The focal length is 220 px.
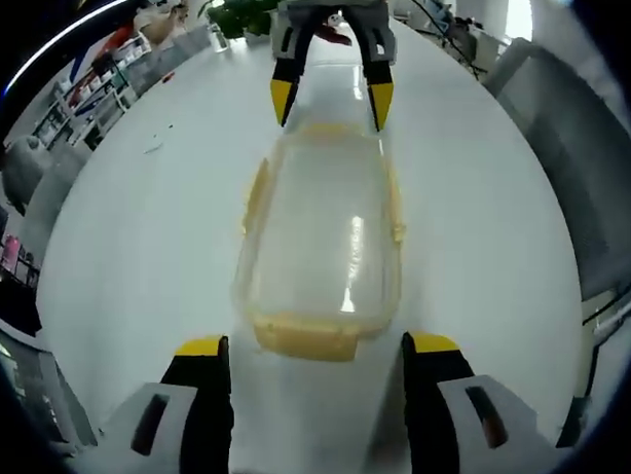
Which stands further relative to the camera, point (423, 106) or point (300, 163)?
point (423, 106)

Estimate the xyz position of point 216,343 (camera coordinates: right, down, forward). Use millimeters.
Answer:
(-47, 51, 87)

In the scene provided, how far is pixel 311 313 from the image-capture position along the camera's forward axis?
0.14 meters

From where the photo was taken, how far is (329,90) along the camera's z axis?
10.28 inches

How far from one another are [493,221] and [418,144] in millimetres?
108

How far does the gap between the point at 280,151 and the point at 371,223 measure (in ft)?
0.40

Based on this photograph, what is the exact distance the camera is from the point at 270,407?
0.11 metres

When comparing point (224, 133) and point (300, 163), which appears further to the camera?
point (224, 133)

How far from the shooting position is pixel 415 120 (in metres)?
0.21

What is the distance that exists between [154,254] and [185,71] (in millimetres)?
853

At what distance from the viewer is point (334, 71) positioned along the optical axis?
297mm

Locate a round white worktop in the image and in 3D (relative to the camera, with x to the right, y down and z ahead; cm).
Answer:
(137, 245), at (-20.6, 1.0, 19.0)

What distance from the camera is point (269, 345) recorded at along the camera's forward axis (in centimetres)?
13.1

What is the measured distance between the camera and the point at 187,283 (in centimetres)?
16.0

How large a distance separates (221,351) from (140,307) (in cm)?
15.1

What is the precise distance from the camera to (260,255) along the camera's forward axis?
162 millimetres

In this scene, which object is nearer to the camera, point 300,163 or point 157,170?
point 300,163

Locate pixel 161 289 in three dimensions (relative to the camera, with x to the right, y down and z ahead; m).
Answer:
(-0.142, 0.049, 0.161)

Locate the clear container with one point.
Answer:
(322, 245)
